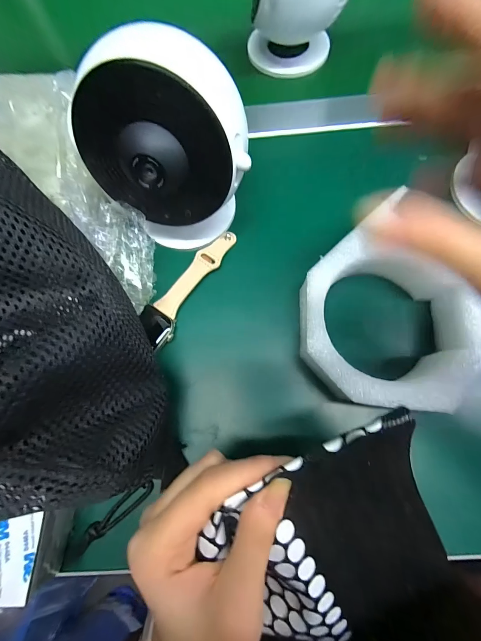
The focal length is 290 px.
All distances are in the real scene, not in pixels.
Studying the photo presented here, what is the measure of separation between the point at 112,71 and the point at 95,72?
0.40 inches

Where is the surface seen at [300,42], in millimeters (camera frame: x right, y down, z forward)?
(64, -296, 304)

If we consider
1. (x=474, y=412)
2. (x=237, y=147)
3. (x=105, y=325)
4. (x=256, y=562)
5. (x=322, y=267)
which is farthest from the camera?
(x=474, y=412)

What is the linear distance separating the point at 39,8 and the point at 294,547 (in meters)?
0.88

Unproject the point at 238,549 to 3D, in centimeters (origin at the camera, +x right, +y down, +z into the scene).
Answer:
(-0.1, 9.6, 12.0)

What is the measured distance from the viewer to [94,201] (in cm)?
20.3

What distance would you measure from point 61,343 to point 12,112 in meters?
0.20

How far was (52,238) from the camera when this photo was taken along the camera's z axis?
14.4cm

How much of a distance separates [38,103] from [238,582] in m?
0.32

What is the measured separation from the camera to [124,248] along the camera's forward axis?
204mm

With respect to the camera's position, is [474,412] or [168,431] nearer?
[168,431]

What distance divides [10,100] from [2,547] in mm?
296

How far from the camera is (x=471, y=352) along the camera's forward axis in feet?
0.58

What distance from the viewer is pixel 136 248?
0.20m

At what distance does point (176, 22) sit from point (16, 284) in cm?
81.3

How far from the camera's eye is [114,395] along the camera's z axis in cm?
16.1

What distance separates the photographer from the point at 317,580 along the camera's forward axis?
13.8 centimetres

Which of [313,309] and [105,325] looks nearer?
[105,325]

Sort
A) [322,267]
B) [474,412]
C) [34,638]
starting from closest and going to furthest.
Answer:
[322,267]
[474,412]
[34,638]

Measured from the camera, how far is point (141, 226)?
0.20 metres

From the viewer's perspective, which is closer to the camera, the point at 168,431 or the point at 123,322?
the point at 123,322

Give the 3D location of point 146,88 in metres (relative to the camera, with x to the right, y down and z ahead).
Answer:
(-0.048, -0.118, 0.145)

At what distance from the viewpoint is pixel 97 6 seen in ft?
1.85
